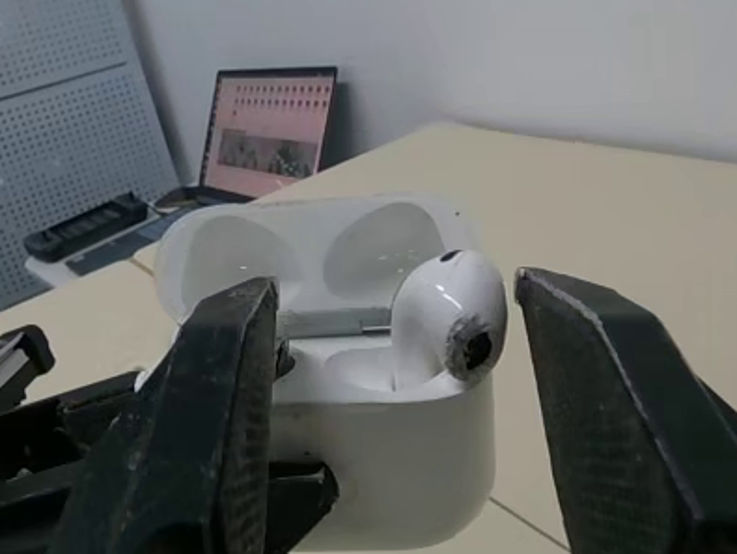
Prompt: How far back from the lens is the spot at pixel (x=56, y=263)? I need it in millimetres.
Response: The camera is 1033 millimetres from the spot at pixel (x=56, y=263).

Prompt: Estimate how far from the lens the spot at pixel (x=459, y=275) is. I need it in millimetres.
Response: It's about 99 millimetres away.

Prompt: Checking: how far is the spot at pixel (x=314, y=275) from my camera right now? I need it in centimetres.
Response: Roughly 11.5 centimetres from the viewpoint.

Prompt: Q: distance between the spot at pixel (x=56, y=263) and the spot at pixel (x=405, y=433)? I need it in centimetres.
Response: Straight line: 103.2 centimetres.

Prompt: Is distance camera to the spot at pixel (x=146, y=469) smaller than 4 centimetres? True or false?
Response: false

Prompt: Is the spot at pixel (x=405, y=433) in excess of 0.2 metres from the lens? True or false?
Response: false

